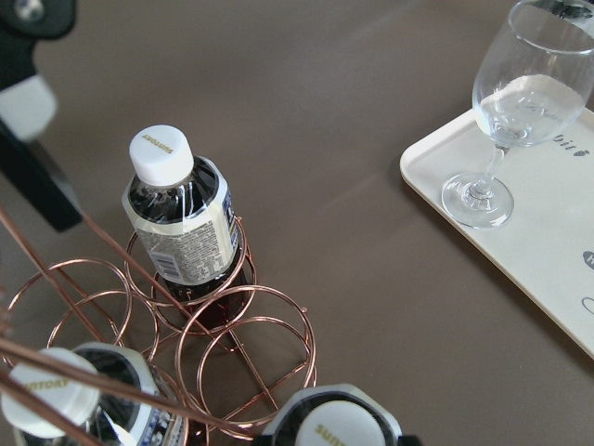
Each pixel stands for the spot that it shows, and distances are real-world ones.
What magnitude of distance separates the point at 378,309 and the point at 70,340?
0.933 feet

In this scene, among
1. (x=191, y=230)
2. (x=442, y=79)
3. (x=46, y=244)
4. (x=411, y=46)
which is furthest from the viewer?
(x=411, y=46)

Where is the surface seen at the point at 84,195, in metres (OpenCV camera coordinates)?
(-0.241, -0.029, 0.486)

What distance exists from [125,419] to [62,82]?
0.556 metres

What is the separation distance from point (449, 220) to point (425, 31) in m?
0.308

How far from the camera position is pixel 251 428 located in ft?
1.120

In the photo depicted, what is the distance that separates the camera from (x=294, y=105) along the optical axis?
20.98 inches

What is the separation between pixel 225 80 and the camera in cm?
56.9

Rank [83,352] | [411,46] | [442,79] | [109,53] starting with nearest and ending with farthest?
[83,352]
[442,79]
[411,46]
[109,53]

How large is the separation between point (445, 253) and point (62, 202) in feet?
1.199

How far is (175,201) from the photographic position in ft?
0.780

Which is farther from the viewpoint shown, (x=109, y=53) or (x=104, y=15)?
(x=104, y=15)

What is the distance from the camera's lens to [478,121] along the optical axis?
0.327 meters

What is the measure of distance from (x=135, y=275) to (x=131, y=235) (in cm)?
4.7

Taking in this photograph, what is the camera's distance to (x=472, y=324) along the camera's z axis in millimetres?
372

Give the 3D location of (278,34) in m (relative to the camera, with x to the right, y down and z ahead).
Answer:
(-0.027, -0.265, 0.610)

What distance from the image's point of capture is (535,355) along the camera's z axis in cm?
35.5

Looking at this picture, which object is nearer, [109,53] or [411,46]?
[411,46]

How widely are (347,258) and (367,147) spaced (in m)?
0.143

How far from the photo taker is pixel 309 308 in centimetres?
39.3

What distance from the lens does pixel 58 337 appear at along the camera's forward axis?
39.8cm

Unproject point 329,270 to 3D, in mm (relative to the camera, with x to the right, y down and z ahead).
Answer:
(30, 47, 411)
